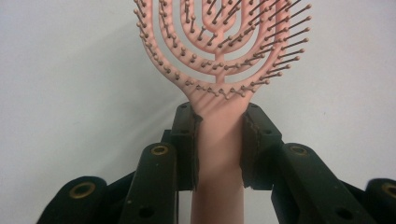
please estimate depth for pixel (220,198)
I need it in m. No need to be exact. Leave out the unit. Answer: 0.08
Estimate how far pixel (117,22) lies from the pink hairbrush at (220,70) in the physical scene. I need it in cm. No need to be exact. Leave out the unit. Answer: 18
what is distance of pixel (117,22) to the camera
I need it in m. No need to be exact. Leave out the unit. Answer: 0.21
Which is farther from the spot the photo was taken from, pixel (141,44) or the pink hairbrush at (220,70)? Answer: pixel (141,44)
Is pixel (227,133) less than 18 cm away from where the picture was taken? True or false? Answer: true
